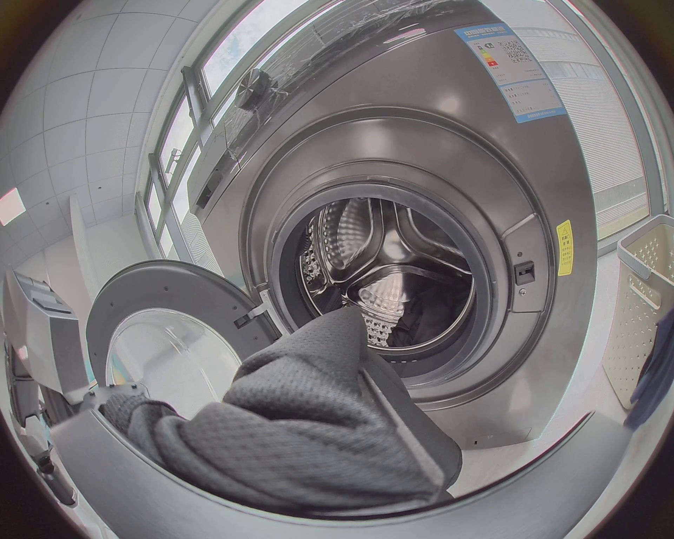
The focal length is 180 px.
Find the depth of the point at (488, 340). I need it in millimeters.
Around 171 millimeters.
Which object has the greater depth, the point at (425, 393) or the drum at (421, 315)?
The drum at (421, 315) lies farther out.
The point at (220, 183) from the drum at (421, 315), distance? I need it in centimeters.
~46.9 centimeters
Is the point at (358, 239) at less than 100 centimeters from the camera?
yes
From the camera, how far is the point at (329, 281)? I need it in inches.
It's about 24.4 inches away.
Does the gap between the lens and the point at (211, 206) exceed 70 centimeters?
no
